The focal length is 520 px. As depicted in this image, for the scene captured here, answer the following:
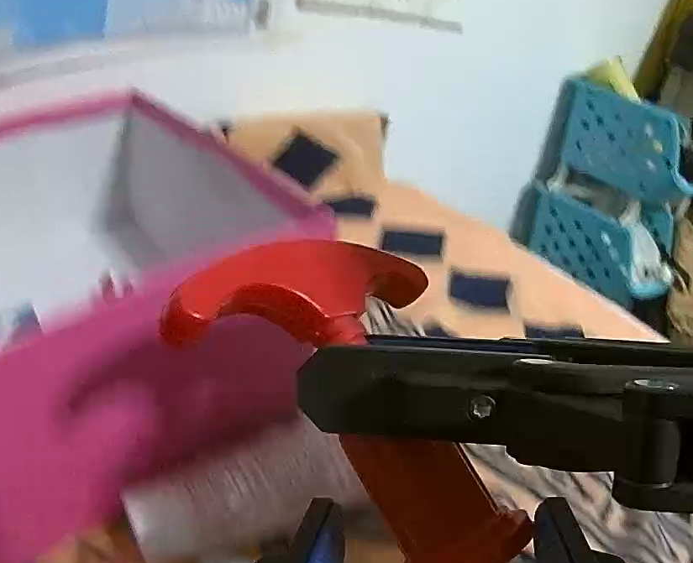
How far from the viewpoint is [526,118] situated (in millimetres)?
793

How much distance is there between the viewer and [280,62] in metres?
0.46

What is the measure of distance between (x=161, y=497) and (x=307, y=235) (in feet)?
0.38

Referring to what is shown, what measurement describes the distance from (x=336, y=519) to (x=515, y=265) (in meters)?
0.38

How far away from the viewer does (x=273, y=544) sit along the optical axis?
0.657 ft

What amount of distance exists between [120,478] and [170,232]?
0.614 ft

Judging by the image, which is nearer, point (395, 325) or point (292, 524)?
point (292, 524)

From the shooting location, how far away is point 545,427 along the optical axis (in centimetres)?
7.8

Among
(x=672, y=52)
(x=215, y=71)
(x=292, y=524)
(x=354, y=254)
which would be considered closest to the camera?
(x=354, y=254)

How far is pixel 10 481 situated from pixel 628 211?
92.2 centimetres

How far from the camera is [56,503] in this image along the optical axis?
0.16 meters

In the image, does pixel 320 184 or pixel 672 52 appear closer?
pixel 320 184

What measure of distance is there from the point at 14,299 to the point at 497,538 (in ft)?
1.06

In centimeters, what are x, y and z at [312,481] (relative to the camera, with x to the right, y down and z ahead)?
(-1.7, 8.5, 21.0)

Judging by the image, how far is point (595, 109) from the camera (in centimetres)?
78.7

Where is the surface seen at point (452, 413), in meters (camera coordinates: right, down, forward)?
(0.019, 0.024, 0.090)

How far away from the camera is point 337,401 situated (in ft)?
0.33

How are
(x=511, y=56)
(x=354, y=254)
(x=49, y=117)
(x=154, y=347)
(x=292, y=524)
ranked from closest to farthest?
1. (x=354, y=254)
2. (x=154, y=347)
3. (x=292, y=524)
4. (x=49, y=117)
5. (x=511, y=56)

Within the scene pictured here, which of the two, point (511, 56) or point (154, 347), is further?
point (511, 56)

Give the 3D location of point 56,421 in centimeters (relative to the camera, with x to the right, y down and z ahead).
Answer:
(-9.8, 4.1, 14.9)

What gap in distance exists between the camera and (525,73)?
72.3 cm

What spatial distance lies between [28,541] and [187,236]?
20.1 centimetres

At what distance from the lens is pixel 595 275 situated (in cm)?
86.2
